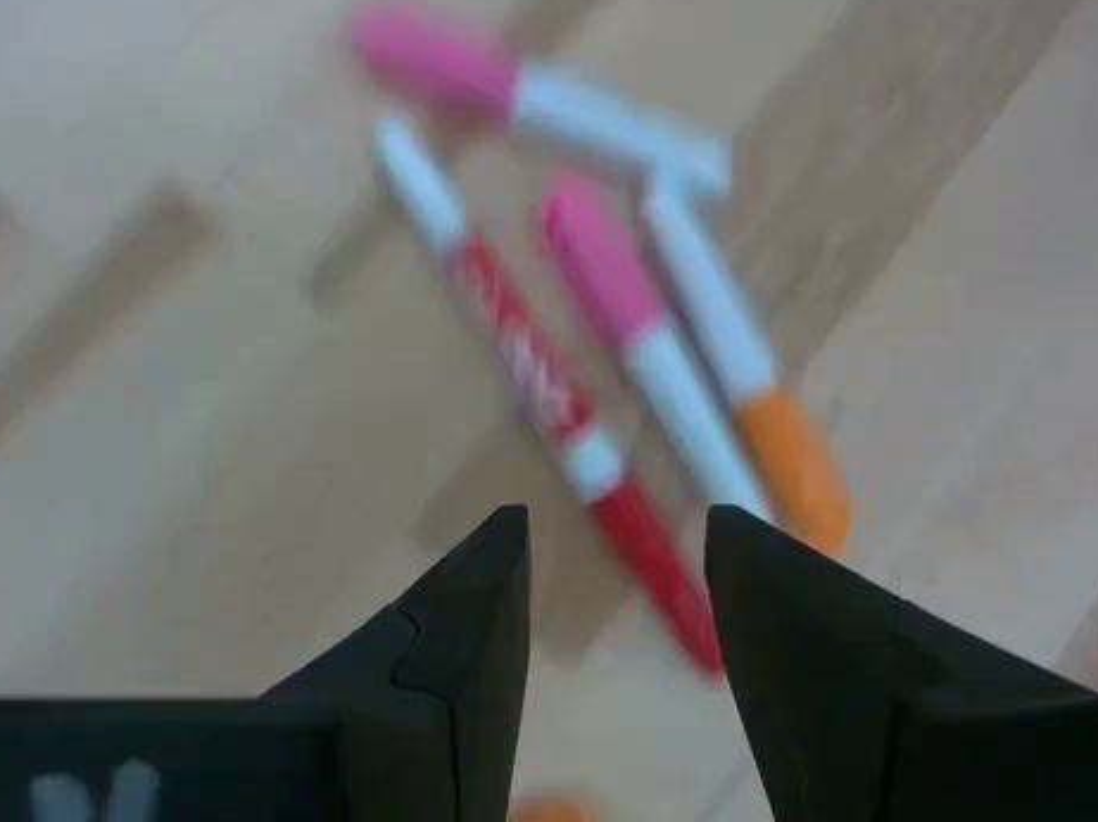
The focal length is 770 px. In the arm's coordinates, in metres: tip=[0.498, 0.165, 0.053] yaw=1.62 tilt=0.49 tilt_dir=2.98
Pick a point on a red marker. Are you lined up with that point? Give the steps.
Red marker: at (543, 407)
Spot straight below the gripper: (561, 516)
Offset right in the image ≈ -0.005 m
Offset up in the image ≈ 0.024 m
Image right, in the arm's axes = (cos(yaw), sin(yaw)) = (cos(1.62), sin(1.62)) = (-0.049, 0.999)
Image up, in the arm's axes = (-sin(yaw), cos(yaw)) = (-0.999, -0.049)
Move = offset right × image right + offset up × image up = -0.005 × (-0.049, 0.999) + 0.024 × (-0.999, -0.049) = (-0.024, -0.006) m
New position = tip + move = (0.498, 0.165) + (-0.024, -0.006) = (0.474, 0.159) m
Length of the move = √((-0.024)² + (-0.006)²) = 0.025 m
Lined up (within 0.02 m)? 0.025 ≥ 0.02, so no
